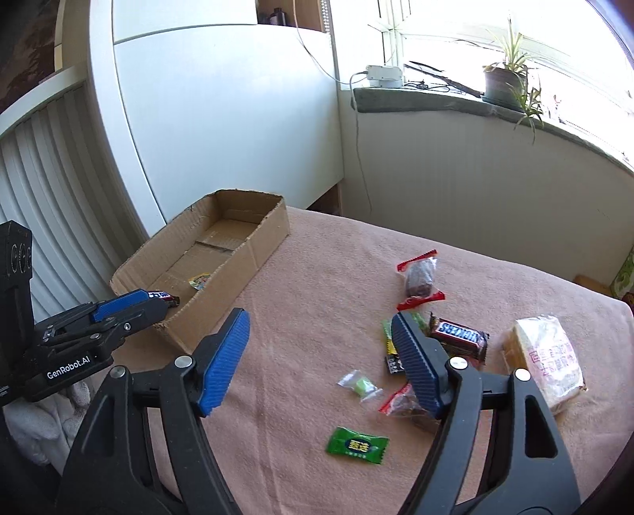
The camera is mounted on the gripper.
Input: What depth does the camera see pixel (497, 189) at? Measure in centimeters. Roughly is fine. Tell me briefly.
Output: The camera sees pixel (497, 189) at a depth of 54 cm.
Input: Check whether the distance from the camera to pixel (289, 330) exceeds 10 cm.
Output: yep
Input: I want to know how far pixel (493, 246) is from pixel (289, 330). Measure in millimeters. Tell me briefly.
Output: From pixel (493, 246) to pixel (289, 330) it is 703 mm.
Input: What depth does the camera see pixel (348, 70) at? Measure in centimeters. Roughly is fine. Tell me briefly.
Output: The estimated depth of pixel (348, 70) from the camera is 65 cm.
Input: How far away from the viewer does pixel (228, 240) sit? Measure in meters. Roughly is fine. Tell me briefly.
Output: Looking through the camera, pixel (228, 240) is about 0.38 m away.
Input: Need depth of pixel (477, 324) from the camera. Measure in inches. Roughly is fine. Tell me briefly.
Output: Seen from the camera, pixel (477, 324) lies at a depth of 9 in.
